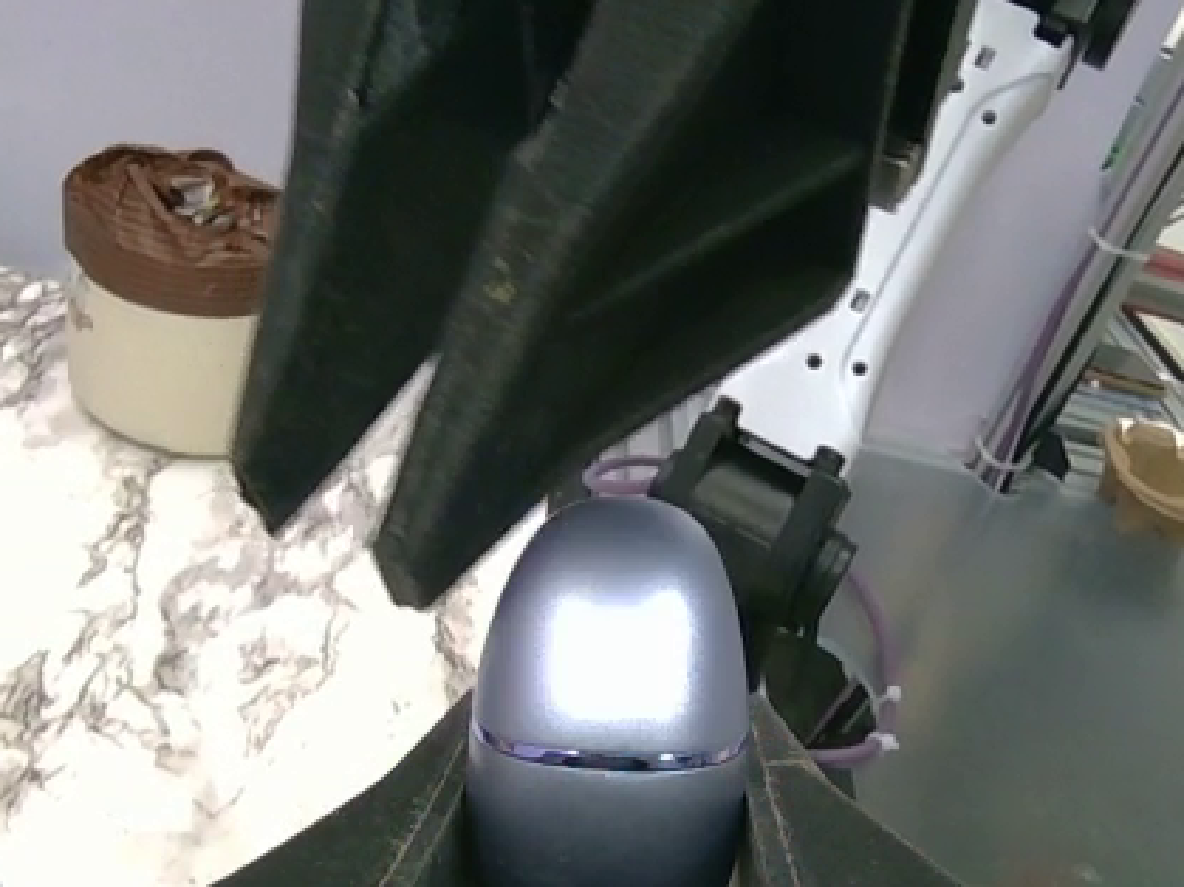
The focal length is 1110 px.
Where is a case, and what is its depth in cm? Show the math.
Position in the image: (603, 710)
Edge pixels: (469, 722), (748, 742)
Size in the image = √((748 − 469)² + (742 − 722)²) = 280 px
Physical size ≈ 2.9 cm
Distance = focal length × physical size / size in the image = 1110 × 2.9 / 280 = 11.5 cm
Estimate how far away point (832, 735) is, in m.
0.56
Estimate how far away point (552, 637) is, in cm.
11.4
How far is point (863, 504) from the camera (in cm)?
73.8
